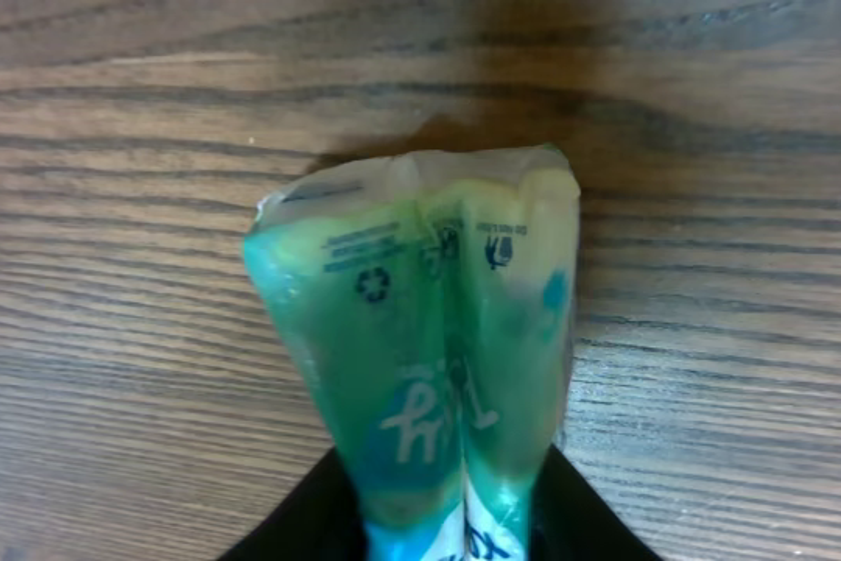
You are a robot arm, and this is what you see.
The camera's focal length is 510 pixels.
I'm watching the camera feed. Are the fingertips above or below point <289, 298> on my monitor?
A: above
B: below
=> B
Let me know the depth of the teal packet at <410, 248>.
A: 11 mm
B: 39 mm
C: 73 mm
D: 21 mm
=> C
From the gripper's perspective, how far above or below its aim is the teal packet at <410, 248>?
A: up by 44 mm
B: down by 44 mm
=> A
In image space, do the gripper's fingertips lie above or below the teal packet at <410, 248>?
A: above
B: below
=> B
